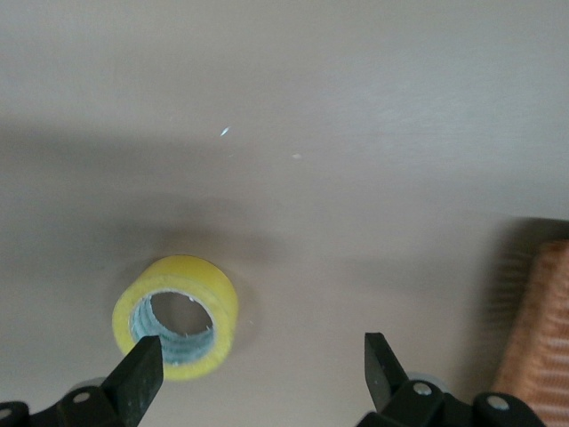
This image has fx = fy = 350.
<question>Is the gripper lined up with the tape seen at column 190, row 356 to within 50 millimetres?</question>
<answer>no</answer>
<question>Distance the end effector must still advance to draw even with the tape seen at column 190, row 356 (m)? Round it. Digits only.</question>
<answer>0.14</answer>
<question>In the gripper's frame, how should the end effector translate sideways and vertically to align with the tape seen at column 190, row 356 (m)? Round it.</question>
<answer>0.07 left and 0.08 down</answer>
